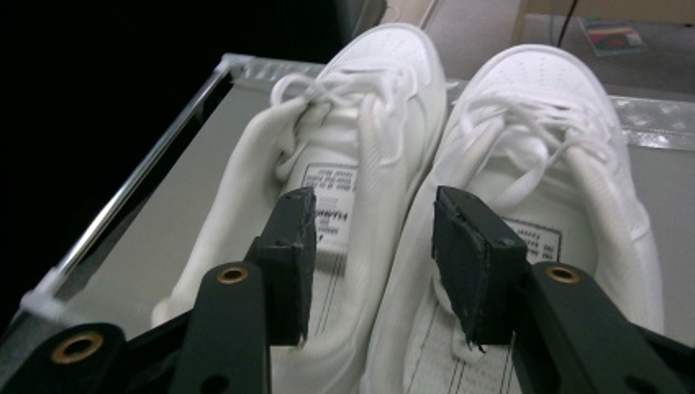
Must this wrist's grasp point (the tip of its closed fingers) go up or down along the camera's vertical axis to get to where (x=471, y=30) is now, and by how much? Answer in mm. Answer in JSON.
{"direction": "up", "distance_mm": 801}

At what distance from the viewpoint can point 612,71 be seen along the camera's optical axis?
1469mm

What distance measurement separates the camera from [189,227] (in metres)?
0.26

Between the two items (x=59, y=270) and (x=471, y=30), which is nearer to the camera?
(x=59, y=270)

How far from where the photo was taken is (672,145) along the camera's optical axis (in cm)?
25.2

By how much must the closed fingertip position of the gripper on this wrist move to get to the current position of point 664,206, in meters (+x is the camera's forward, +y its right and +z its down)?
(0.114, 0.194, -0.001)

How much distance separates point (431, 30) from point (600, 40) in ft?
2.45

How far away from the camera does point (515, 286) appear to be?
0.235ft

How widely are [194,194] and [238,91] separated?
116 millimetres

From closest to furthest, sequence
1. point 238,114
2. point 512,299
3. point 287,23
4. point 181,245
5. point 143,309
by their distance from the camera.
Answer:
point 512,299 → point 143,309 → point 181,245 → point 238,114 → point 287,23

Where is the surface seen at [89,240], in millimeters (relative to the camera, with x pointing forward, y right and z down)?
(256, -186, 32)

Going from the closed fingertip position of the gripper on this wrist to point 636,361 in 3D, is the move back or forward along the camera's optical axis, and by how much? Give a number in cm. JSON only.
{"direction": "back", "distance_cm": 6.2}

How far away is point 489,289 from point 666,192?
0.791 ft

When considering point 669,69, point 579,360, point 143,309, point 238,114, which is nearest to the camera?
point 579,360

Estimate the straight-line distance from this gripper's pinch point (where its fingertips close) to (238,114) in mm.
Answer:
245

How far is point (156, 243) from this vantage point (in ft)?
0.83

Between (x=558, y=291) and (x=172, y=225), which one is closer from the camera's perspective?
(x=558, y=291)

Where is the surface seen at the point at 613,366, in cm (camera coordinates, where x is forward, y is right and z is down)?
(4.9, 3.7, 2.4)

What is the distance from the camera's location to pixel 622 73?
4.768 ft

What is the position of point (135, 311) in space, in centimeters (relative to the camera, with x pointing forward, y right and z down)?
(22.6, -13.5, 7.3)

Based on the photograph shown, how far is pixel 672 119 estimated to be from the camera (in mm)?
264

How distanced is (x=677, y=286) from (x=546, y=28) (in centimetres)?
186.8

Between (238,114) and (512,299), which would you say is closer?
(512,299)

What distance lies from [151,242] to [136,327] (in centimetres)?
6.1

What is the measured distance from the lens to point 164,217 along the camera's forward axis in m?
0.27

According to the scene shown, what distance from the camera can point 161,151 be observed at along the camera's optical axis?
0.969ft
